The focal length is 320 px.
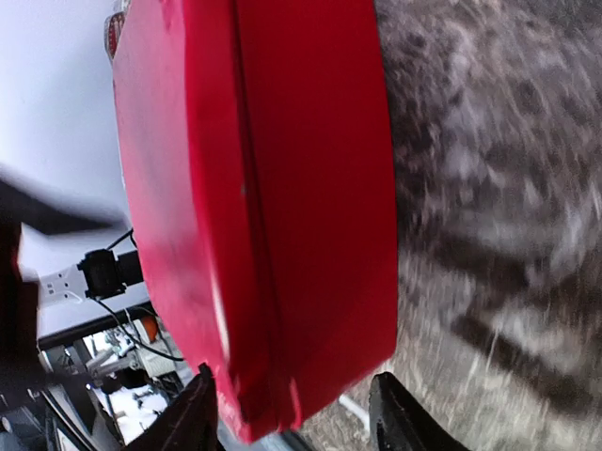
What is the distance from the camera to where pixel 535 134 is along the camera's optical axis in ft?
0.211

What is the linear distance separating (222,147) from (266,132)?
12mm

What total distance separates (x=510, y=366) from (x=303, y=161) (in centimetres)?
9.4

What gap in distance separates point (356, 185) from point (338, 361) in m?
0.059

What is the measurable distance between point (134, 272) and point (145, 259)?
39.8cm

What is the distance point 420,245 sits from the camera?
105 millimetres

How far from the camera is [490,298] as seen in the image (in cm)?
8.6

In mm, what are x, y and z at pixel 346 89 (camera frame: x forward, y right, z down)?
(86, 16, -39)

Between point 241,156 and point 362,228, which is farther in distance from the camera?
point 362,228

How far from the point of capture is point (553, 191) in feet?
0.210

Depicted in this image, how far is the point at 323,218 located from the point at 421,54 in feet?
0.195

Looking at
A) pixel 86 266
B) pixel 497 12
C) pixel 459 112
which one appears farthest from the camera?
pixel 86 266

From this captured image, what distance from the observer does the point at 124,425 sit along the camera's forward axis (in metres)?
2.817

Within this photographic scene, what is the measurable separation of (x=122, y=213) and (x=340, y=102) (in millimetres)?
736

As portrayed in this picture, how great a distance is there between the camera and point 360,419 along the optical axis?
16.1 centimetres

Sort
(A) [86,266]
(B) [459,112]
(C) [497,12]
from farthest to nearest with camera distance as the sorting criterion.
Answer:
(A) [86,266], (B) [459,112], (C) [497,12]

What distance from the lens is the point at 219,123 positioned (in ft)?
0.223

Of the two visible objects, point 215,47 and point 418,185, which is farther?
point 418,185

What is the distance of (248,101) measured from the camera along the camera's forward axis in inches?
2.78

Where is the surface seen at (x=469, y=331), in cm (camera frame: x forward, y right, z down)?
(9.5, 6.1, 3.6)

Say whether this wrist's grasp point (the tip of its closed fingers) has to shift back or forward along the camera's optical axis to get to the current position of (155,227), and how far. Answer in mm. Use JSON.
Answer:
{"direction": "forward", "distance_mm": 34}

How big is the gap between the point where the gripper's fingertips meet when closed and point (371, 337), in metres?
0.035

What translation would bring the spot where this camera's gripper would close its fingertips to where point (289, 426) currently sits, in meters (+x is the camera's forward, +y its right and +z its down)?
(0.003, -0.001, 0.017)

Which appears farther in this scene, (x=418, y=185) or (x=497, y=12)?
(x=418, y=185)

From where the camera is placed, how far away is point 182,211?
8.2 centimetres

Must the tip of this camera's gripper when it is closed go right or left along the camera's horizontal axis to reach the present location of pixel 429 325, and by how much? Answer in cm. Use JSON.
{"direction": "right", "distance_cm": 5.1}

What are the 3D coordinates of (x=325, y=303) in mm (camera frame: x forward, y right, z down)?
(95, 10, 23)
